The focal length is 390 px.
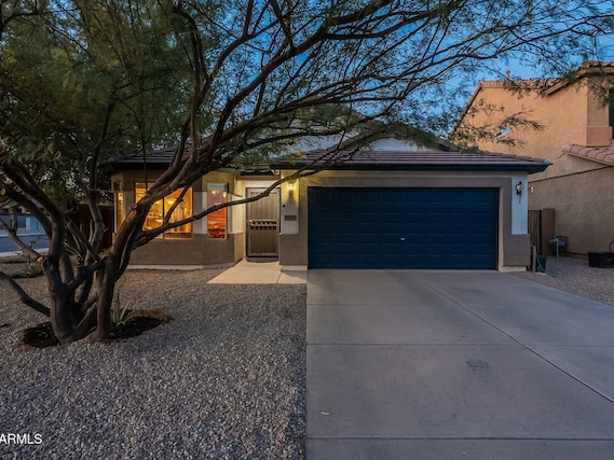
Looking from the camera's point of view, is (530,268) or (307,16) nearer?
(307,16)

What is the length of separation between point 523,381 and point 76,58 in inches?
238

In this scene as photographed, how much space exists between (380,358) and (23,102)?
224 inches

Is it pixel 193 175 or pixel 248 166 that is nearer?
pixel 193 175

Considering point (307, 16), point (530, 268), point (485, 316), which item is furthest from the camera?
point (530, 268)

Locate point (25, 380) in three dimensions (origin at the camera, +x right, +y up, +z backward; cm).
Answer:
(-282, -151, -394)

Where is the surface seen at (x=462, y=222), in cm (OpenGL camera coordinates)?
(447, 22, -1122)

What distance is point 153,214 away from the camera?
39.5ft

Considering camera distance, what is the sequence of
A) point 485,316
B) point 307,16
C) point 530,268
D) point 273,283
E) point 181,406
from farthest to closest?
1. point 530,268
2. point 273,283
3. point 485,316
4. point 307,16
5. point 181,406

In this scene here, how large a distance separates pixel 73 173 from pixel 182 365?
5544 millimetres

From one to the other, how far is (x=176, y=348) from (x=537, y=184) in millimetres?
16842

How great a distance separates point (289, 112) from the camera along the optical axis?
5.50 metres

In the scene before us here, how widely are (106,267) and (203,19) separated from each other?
322 centimetres

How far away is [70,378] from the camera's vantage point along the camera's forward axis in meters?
3.99

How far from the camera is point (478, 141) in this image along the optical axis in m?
6.22

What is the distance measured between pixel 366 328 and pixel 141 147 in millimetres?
4357

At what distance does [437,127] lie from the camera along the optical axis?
5725mm

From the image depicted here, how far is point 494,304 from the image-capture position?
7156 millimetres

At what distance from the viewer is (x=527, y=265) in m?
11.0

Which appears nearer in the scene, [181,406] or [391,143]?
[181,406]

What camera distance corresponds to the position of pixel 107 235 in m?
14.0

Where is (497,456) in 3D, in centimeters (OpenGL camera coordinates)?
(136, -161, -277)

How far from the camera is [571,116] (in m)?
14.9
